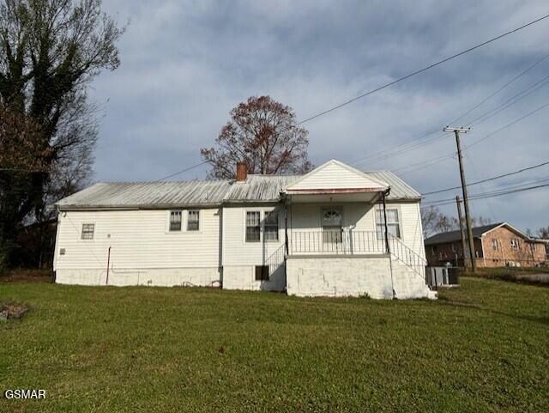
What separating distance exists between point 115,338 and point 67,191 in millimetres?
26070

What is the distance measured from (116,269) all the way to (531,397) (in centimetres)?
1514

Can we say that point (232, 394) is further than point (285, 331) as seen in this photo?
No

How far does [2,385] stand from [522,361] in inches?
298

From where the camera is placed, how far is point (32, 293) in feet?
40.1

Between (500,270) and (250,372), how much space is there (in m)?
23.3

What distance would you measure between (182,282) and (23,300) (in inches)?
244

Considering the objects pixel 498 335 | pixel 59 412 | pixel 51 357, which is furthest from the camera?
pixel 498 335

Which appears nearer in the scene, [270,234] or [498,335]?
[498,335]

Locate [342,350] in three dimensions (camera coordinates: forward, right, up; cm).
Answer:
(646, 115, -244)

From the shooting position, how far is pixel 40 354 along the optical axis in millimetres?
6410

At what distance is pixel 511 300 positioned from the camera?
12.2m

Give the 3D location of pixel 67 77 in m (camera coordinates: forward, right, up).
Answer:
(21.25, -11.53, 7.16)

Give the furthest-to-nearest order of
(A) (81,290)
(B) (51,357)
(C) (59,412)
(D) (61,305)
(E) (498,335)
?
(A) (81,290)
(D) (61,305)
(E) (498,335)
(B) (51,357)
(C) (59,412)

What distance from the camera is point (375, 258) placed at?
522 inches

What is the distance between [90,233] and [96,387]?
1292 centimetres

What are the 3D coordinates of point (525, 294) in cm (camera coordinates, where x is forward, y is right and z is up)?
(1387, 911, -318)

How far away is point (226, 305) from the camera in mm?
10641

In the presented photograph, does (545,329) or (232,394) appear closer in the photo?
(232,394)

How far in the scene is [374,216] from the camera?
15.6m

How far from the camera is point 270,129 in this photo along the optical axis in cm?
2892

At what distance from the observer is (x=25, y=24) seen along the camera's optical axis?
781 inches

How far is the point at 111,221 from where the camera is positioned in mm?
16703
